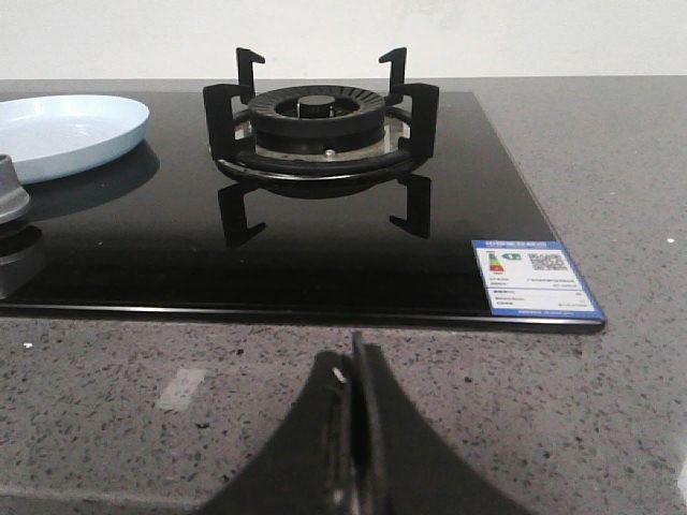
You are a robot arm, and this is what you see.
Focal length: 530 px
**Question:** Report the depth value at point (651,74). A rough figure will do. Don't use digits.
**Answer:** Sixty-seven centimetres

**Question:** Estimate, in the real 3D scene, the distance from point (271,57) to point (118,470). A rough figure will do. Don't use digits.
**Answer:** Sixty-one centimetres

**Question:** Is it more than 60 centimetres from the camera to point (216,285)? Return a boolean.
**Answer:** False

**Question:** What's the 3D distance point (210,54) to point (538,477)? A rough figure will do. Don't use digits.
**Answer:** Sixty-six centimetres

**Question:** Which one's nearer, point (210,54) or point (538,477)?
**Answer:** Point (538,477)

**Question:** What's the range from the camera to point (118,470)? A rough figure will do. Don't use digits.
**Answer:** Seventeen centimetres

